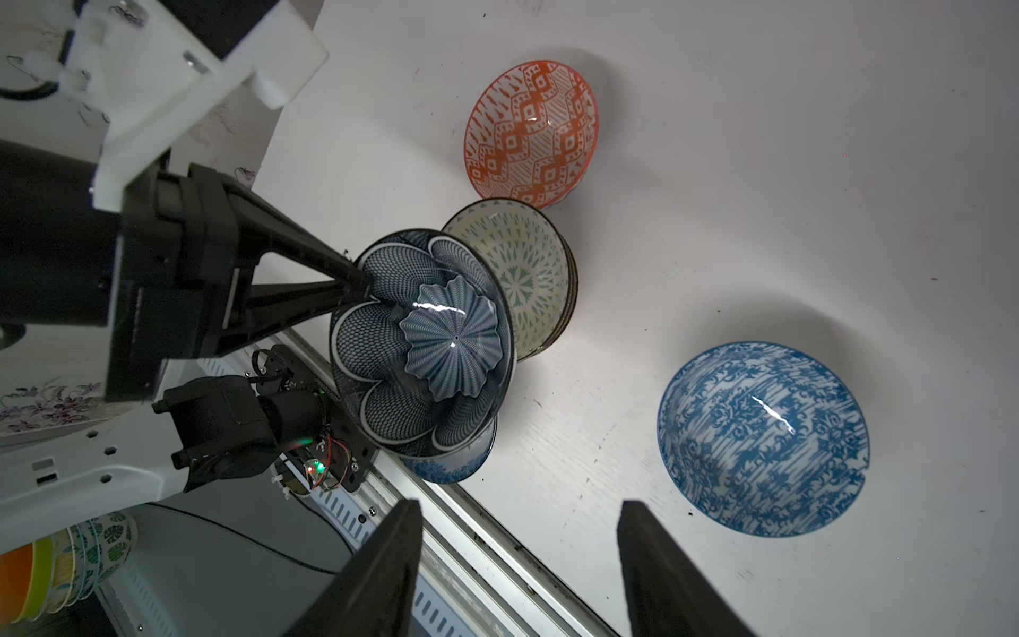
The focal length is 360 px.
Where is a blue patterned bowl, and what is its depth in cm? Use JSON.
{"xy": [762, 428], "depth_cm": 26.8}
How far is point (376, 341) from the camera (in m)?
0.223
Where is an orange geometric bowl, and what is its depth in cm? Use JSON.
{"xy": [532, 125], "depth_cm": 33.6}
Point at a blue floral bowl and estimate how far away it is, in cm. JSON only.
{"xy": [422, 343], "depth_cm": 23.5}
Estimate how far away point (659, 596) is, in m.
0.070
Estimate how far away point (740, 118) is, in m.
0.289
